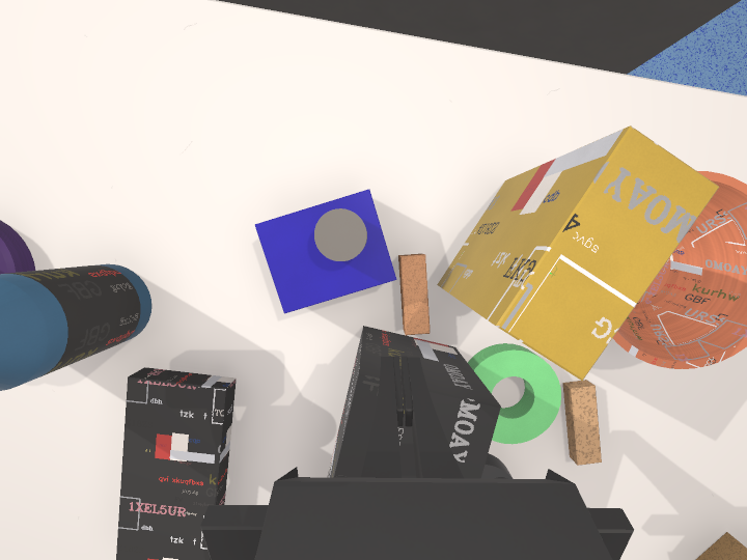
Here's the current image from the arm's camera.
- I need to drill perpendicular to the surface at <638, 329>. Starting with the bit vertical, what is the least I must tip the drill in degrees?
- 61°
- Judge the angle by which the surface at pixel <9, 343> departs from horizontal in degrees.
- 59°
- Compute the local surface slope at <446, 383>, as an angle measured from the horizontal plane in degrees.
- 90°
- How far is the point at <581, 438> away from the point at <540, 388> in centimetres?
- 5.4 centimeters
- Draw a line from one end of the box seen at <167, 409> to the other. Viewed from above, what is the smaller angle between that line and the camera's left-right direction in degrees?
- 83°
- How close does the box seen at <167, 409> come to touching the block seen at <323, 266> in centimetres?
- 7.6 centimeters
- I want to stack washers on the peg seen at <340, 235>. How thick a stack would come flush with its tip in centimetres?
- 2.6 centimeters
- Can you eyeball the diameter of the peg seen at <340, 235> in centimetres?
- 3.0 centimeters
